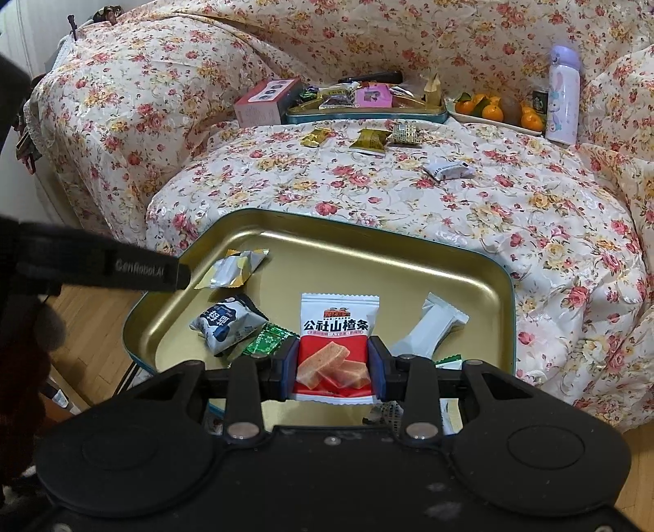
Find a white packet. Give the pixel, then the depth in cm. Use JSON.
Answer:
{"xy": [429, 332], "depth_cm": 21.6}

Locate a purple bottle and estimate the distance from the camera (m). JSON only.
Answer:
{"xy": [563, 94], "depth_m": 0.357}

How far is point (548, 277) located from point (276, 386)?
261 mm

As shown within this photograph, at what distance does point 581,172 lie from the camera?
0.345 metres

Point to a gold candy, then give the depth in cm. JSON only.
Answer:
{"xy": [315, 136], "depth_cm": 46.0}

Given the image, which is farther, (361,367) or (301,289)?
(301,289)

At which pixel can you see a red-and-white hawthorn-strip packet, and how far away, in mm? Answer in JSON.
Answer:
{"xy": [339, 327], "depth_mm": 147}

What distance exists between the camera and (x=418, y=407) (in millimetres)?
64

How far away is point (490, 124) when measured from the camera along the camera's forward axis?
0.450m

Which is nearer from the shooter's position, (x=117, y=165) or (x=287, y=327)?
(x=287, y=327)

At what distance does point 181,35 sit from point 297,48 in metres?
0.279

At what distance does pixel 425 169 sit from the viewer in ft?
1.162

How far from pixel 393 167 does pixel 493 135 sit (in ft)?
0.711

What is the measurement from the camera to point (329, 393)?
121 millimetres

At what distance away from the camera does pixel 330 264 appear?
30.6 centimetres

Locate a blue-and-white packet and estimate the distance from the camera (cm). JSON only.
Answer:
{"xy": [225, 323], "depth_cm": 23.0}

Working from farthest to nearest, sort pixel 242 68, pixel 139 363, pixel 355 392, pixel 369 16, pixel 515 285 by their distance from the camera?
pixel 242 68 > pixel 369 16 > pixel 515 285 > pixel 139 363 > pixel 355 392

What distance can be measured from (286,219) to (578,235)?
333 mm

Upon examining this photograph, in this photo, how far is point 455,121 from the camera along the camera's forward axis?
462 millimetres

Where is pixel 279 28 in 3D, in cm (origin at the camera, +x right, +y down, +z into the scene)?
(-12.4, -54.1, 52.1)

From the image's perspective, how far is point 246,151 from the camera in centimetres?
48.4

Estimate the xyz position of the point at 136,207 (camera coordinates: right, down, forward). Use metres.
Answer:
(-0.336, -0.104, 0.433)

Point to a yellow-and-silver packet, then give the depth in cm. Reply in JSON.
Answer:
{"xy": [235, 270], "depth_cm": 28.5}
